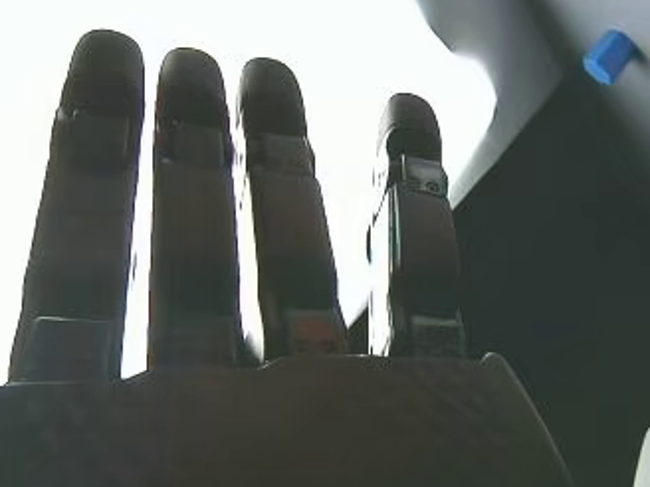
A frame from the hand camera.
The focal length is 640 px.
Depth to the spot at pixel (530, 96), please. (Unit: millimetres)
around 687 millimetres
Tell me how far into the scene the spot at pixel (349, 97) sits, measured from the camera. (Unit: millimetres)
around 602 millimetres
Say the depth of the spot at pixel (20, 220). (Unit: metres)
around 0.53 metres
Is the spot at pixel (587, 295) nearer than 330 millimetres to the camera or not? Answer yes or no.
no
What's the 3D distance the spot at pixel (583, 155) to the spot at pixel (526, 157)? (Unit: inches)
around 4 inches
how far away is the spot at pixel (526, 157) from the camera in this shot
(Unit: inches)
around 29 inches
